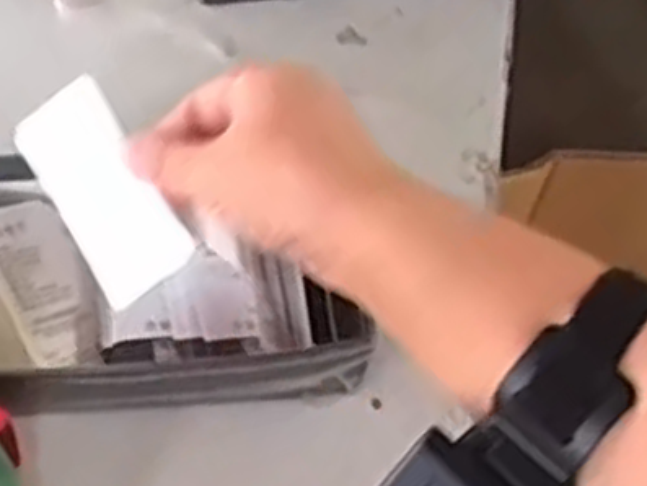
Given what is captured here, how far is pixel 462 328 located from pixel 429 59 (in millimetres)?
266

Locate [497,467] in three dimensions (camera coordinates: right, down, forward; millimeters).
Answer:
(57, 74, 394)

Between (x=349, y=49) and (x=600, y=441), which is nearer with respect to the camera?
(x=600, y=441)

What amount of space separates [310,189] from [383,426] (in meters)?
0.160

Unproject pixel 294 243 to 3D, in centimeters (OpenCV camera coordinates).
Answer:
(-1.1, 0.0, 42.7)

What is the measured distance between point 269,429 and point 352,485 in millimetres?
44

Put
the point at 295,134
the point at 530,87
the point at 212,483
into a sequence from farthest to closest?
the point at 530,87 → the point at 212,483 → the point at 295,134

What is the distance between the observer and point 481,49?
26.17 inches

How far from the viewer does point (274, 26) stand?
65.4 centimetres

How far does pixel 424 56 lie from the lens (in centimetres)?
63.5

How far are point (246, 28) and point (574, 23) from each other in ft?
4.593

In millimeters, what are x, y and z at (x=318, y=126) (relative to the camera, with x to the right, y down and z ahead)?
(-2, -45, 440)

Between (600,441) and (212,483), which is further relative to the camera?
(212,483)

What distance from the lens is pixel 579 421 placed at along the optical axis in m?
0.377

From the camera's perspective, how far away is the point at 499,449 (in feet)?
1.295

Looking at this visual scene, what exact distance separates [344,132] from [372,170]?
2.1 centimetres

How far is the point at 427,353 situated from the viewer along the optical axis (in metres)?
0.421

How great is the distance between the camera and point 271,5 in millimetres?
658

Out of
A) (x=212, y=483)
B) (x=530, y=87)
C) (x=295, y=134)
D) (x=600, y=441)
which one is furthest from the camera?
(x=530, y=87)

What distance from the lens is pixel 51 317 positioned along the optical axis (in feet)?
1.671

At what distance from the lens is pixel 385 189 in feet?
1.387

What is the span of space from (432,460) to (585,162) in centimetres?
63.4

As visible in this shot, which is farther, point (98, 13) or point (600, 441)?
point (98, 13)
